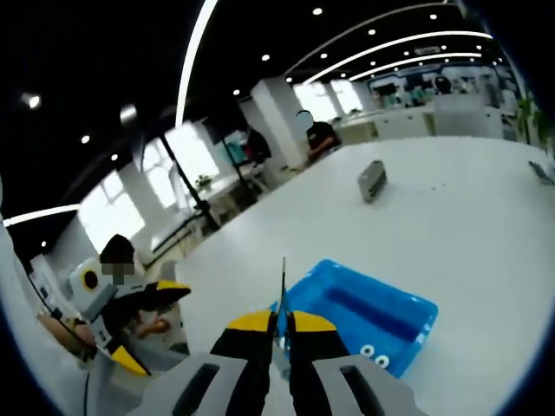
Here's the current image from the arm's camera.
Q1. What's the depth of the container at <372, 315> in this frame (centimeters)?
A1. 18.6 cm.

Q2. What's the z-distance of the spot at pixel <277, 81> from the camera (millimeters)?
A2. 3158 mm.

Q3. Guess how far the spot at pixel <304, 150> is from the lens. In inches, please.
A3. 147.1 in.

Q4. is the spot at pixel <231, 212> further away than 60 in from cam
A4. Yes.

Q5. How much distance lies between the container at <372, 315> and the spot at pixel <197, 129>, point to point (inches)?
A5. 181.2 in.

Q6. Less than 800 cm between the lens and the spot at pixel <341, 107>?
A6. Yes.

